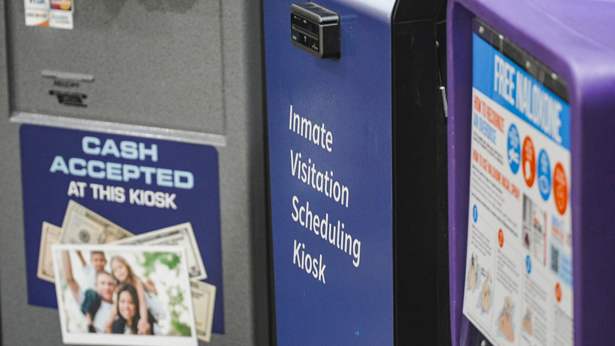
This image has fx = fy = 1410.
What's the distance to the cash accepted sign at (118, 200) from the camera position?
Answer:
5.1 feet
Edge to edge, how wide is the cash accepted sign at (118, 200)?
Answer:
0.7 feet
